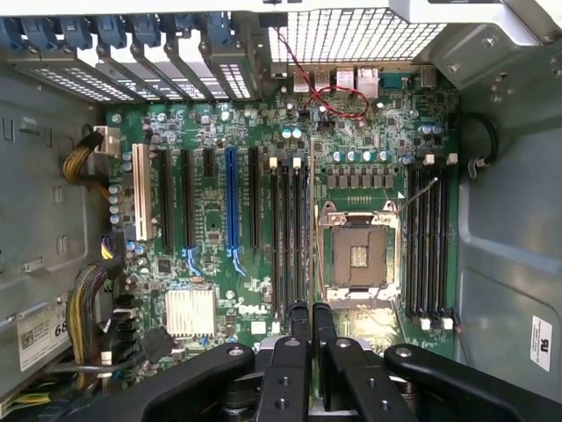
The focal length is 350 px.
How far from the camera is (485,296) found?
27.5 centimetres

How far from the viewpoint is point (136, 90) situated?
0.278 meters

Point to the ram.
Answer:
(312, 220)

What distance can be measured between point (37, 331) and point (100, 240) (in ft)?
0.304

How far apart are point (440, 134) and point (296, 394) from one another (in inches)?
11.59

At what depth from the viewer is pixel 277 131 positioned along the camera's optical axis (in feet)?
1.031

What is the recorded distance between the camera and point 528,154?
0.222 metres

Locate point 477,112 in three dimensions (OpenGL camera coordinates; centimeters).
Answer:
(16.1, 8.3, -28.0)

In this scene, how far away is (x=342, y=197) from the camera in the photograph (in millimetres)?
317

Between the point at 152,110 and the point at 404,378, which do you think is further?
the point at 152,110

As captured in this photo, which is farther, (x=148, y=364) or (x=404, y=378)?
(x=148, y=364)

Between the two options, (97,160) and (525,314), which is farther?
(97,160)

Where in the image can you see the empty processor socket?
(360, 255)

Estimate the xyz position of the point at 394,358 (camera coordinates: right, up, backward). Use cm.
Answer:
(3.3, -4.2, -10.0)

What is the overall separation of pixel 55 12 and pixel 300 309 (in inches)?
7.03

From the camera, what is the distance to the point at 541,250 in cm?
20.9

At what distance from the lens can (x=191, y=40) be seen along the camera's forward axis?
0.204 m

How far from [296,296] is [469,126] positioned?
0.214m

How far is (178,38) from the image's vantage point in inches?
8.00
